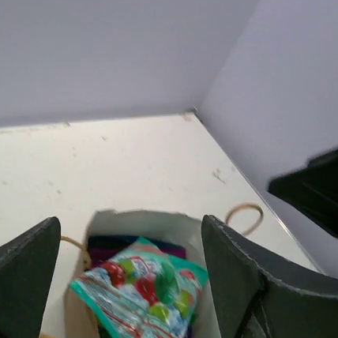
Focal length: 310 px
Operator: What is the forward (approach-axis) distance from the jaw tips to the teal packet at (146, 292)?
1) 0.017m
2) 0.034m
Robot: 2
